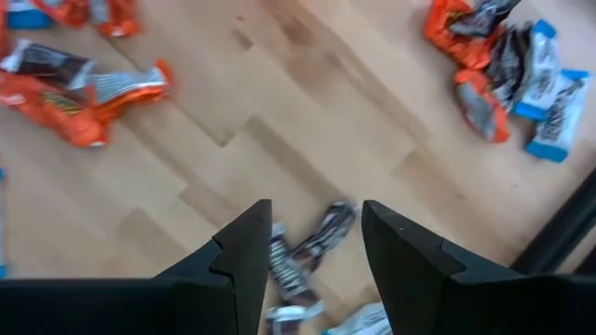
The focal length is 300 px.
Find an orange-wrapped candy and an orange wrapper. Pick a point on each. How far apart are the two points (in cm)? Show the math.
Orange-wrapped candy: pixel (485, 113), depth ≈ 26.9 cm
Orange wrapper: pixel (42, 102), depth ≈ 24.1 cm
Offset across the image ≈ 37.4 cm
Depth offset = 26.9 − 24.1 = 2.8 cm
Distance = √(offset across the image² + depth offset²) = √(37.4² + 2.8²) = 37.5 cm
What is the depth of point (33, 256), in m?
0.256
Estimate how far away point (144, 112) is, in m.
0.262
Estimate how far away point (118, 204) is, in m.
0.261
